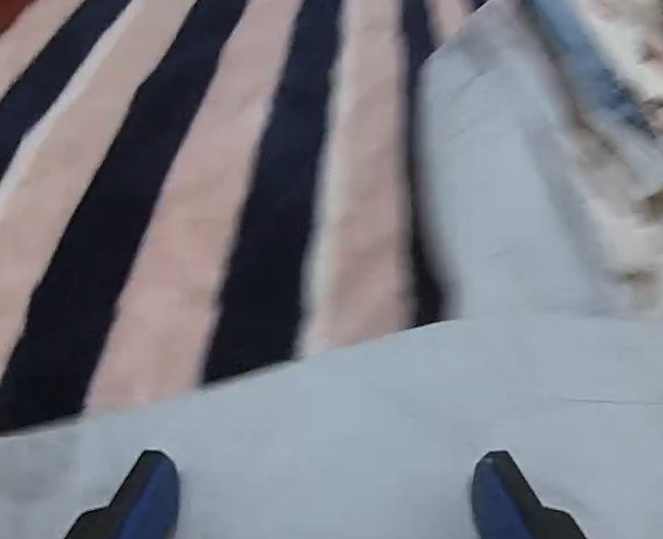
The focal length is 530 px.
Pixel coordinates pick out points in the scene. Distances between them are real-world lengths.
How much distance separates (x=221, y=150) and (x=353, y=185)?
0.061 m

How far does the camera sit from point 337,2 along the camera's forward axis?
13.76 inches

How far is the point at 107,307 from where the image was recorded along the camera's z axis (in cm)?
16.5

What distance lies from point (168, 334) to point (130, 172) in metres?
0.077

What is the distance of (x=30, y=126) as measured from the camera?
0.664 ft

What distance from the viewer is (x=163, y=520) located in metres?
0.108

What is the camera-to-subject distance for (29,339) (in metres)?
0.150

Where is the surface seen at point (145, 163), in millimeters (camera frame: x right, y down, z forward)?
(-78, -46, 209)

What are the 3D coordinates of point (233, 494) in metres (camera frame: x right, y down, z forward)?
(-0.026, 0.059, 0.127)

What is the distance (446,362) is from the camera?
168mm

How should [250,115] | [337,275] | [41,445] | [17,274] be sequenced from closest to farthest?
[41,445]
[17,274]
[337,275]
[250,115]

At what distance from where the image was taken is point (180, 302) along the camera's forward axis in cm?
17.6

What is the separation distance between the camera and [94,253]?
0.577 feet

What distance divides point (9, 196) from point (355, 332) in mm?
146

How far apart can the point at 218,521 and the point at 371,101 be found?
0.231m

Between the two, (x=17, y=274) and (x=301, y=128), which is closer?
(x=17, y=274)

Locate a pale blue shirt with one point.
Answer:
[415,395]

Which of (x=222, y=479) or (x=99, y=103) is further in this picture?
(x=99, y=103)
